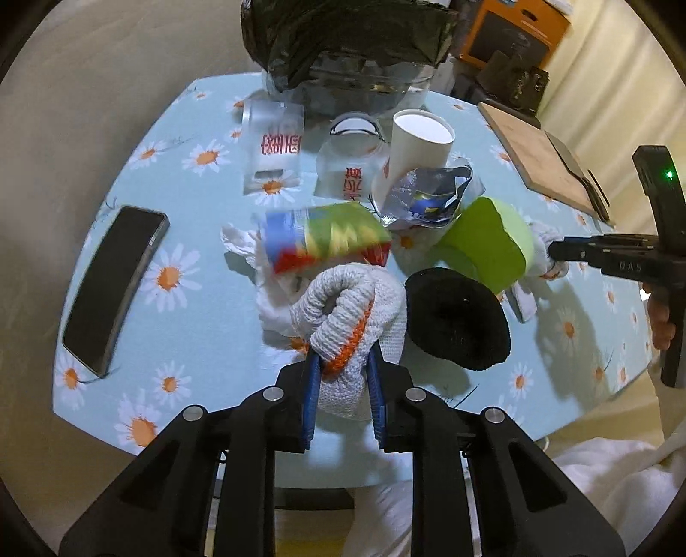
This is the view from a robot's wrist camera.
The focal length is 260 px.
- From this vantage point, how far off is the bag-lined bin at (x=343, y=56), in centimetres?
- 18.5 cm
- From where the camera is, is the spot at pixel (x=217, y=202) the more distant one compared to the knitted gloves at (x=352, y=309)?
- yes
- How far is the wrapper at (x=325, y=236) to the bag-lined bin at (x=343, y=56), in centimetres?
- 19.0 cm
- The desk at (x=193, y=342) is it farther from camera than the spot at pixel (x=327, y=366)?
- yes
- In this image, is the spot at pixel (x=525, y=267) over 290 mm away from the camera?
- no
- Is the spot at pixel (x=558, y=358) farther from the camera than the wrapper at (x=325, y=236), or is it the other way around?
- the spot at pixel (x=558, y=358)
